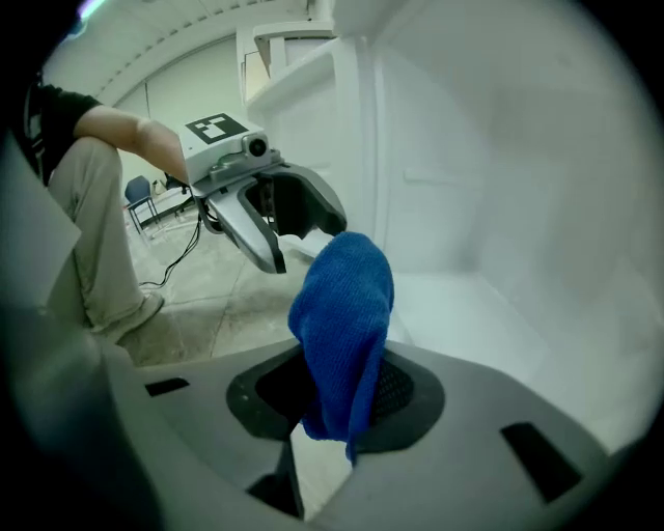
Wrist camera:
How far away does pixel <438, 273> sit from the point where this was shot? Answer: 8.5in.
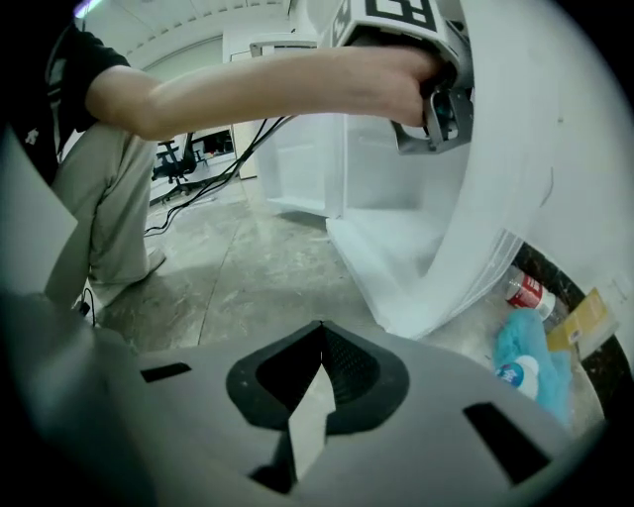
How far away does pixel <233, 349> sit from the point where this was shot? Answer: 6.5in.
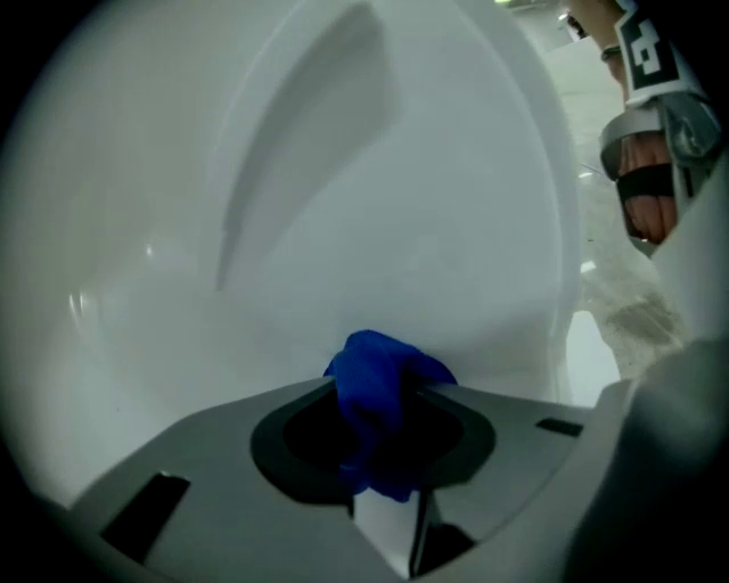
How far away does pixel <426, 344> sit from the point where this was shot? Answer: 3.5in.
